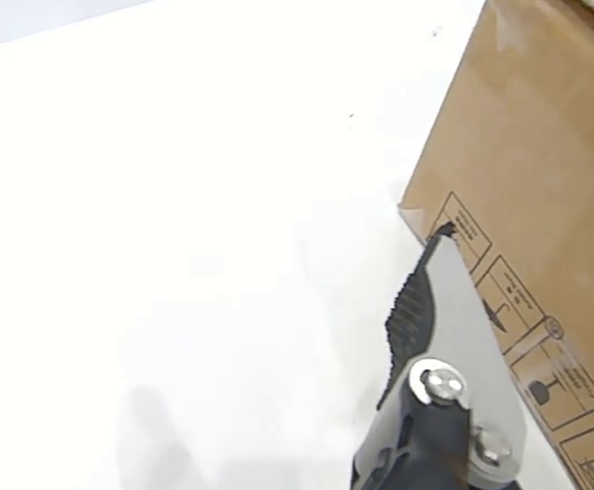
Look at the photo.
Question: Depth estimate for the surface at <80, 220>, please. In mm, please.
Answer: 319 millimetres

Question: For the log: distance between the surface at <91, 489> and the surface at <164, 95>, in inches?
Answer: 10 inches

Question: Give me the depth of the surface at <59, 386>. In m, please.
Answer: 0.27 metres

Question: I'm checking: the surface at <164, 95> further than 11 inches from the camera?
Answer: yep

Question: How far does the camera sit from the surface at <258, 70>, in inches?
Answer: 16 inches

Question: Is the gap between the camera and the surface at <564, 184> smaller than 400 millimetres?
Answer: yep

